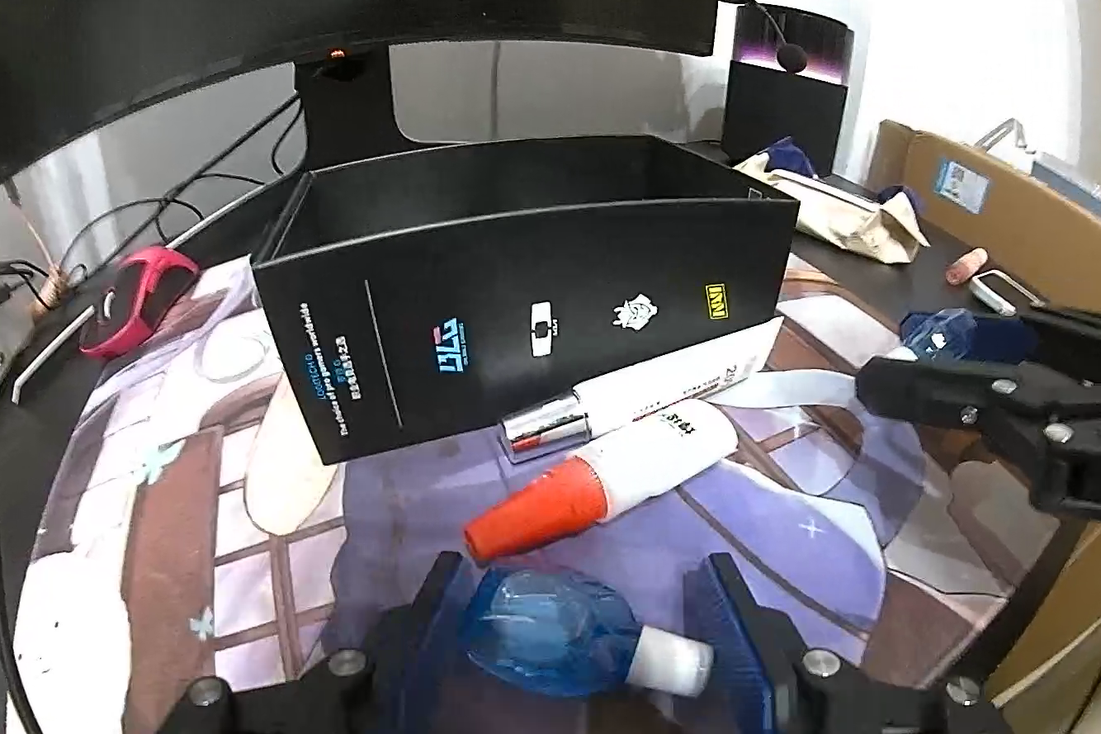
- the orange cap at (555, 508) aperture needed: 1.5 centimetres.
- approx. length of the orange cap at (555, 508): 3.7 centimetres.
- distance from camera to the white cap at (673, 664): 9.9 centimetres.
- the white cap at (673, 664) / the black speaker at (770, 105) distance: 53.1 centimetres.
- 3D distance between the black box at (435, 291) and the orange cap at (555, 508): 6.6 centimetres.
